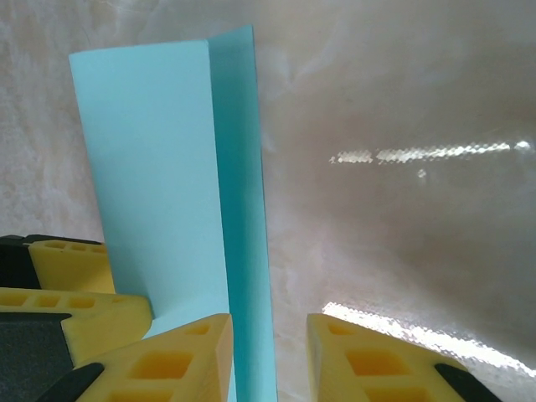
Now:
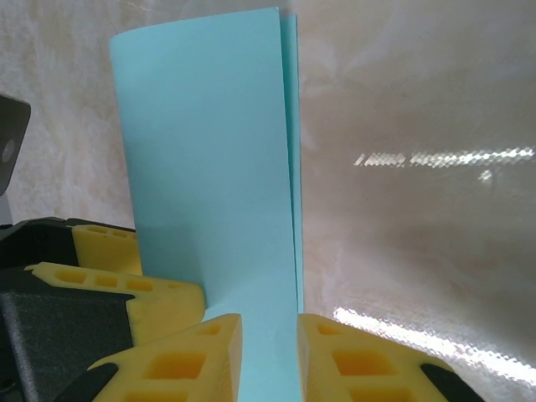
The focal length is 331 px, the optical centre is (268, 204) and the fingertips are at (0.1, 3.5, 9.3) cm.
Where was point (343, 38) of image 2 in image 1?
[295, 47]
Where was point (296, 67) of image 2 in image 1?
[254, 75]
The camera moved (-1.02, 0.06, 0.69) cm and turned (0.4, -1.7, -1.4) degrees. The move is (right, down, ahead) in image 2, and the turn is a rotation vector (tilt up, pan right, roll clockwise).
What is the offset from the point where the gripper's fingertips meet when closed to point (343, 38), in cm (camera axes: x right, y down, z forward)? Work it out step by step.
Match in image 1: (295, 47)
Lens distortion: small
With the camera's turn undone = (295, 47) rotated by (-0.4, 1.7, 1.4) degrees = (309, 50)
Disparity in x = 309 - 343 = -34 px
Pixels from centre = 309 - 268 = 41 px
Depth = (focal length * move right - pixels from centre * move ahead) / disparity = (331 * (-1.02) - 41 * 0.69) / (-34) = (-337.62 - 28.29) / (-34) = -365.91 / (-34) = 10.8 cm
Right of the camera = (x - centre x) * depth / focal length = (343 - 268) * 10.8 / 331 = 2.4 cm
Down from the camera = (y - centre y) * depth / focal length = (38 - 204) * 10.8 / 331 = -5.4 cm
From the fingertips = (right, down, depth) - fingertips = (2.4, -5.4, 10.8) - (0.1, 3.5, 9.3) = (2.3, -8.9, 1.5) cm
Between the fingers? no
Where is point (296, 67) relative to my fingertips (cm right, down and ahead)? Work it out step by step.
Match in image 1: (254, 75)
Lens distortion: small
With the camera's turn undone = (254, 75) rotated by (-0.4, 1.7, 1.4) degrees = (267, 78)
Disparity in x = 267 - 296 = -29 px
Pixels from centre = 267 - 268 = -1 px
Depth = (focal length * move right - pixels from centre * move ahead) / disparity = (331 * (-1.02) - (-1) * 0.69) / (-29) = (-337.62 - (-0.69)) / (-29) = -336.93 / (-29) = 11.6 cm
Right of the camera = (x - centre x) * depth / focal length = (296 - 268) * 11.6 / 331 = 1.0 cm
Down from the camera = (y - centre y) * depth / focal length = (67 - 204) * 11.6 / 331 = -4.8 cm
From the fingertips = (right, down, depth) - fingertips = (1.0, -4.8, 11.6) - (0.1, 3.5, 9.3) = (0.9, -8.3, 2.3) cm
Between the fingers? no
